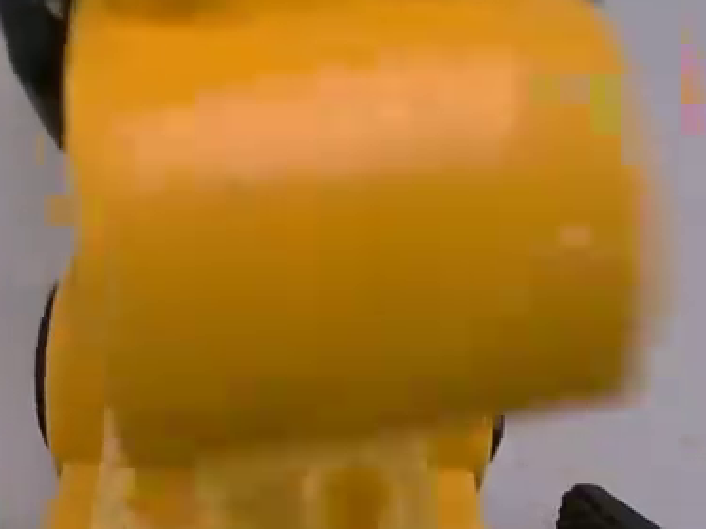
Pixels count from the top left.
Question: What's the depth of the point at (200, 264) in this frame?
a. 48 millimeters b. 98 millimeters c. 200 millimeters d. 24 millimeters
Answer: a.

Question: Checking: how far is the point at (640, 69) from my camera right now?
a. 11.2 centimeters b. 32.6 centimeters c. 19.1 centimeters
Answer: c.

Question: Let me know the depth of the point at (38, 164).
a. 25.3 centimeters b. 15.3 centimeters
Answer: b.

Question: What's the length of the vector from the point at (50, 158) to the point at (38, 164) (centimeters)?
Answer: 0.3 centimeters.

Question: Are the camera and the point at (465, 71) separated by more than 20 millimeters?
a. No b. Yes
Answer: b.

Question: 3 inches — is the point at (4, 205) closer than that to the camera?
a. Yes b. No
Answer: b.

